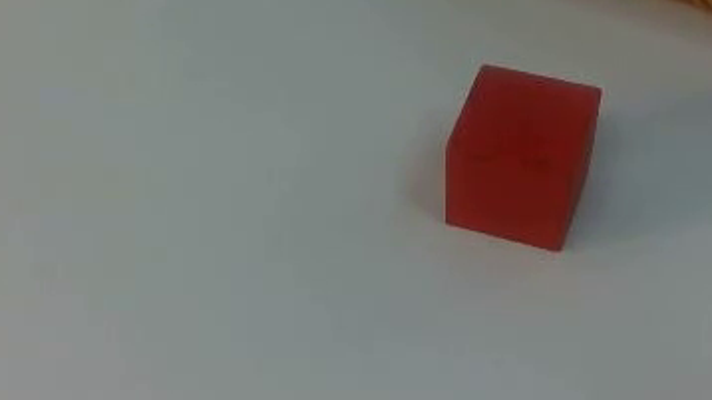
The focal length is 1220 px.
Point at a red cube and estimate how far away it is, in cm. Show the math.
Position in the image: (518, 152)
Opposite edges: (497, 236), (537, 76)
Size in pixels = √((537 − 497)² + (236 − 76)²) = 165 px
Real size ≈ 6.7 cm
Distance = focal length × real size / size in pixels = 1220 × 6.7 / 165 = 49.5 cm
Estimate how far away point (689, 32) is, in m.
0.57
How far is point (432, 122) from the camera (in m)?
0.54
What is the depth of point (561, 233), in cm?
48.6
